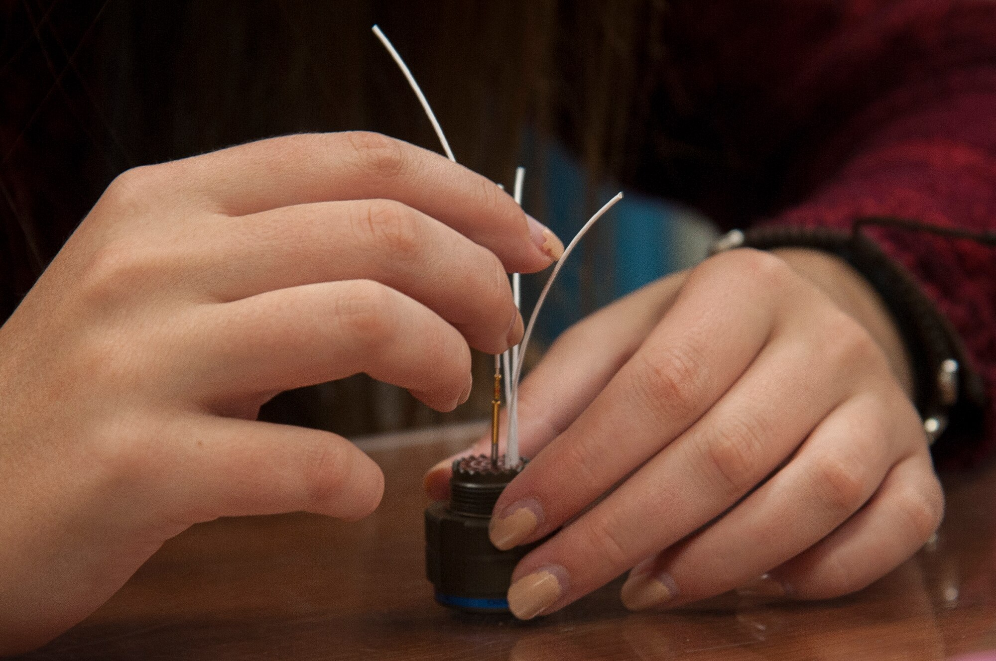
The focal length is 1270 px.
[request] Quick check: width of the black electrical connector?
[reply] 30 millimeters
[request] how big is the white wire located at (531, 324) lengthwise
[reply] 63 millimeters
[request] How distant is the gold contact pin located at (495, 419) from the black electrical connector located at (469, 538)?
[reply] 29 millimeters
[request] Tell me the distance from the viewpoint to the white wire located at (531, 324).
[reply] 273 millimeters
